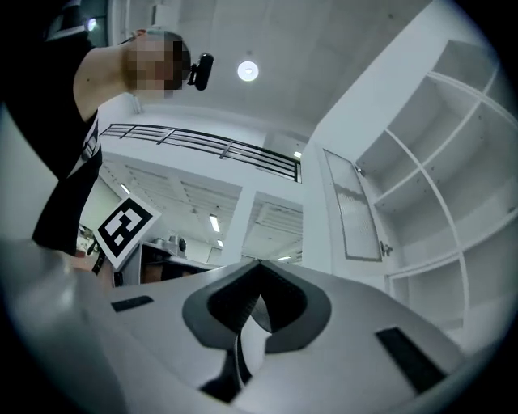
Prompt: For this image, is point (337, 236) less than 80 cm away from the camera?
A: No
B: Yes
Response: B

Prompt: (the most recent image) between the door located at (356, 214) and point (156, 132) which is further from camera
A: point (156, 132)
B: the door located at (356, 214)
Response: A

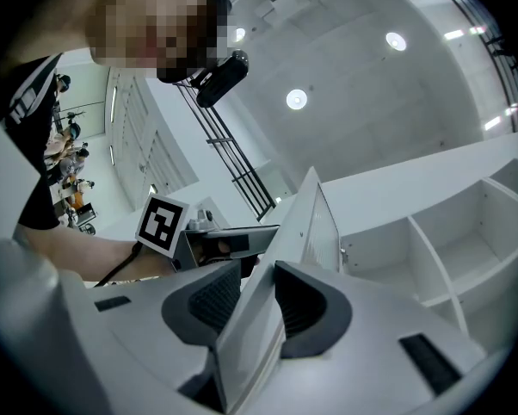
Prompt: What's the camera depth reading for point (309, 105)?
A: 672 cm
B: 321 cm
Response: B

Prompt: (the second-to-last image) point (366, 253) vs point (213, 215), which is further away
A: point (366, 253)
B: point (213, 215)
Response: B

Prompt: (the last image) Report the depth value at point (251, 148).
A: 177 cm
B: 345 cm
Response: B

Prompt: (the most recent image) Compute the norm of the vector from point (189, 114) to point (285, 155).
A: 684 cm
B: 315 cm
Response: B

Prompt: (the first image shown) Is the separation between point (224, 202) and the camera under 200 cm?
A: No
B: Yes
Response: A

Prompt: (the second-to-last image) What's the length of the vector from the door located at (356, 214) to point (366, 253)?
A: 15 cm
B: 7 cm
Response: A

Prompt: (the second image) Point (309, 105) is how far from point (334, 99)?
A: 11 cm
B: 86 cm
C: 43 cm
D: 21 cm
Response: B

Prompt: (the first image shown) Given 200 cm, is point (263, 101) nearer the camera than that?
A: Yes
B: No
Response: B

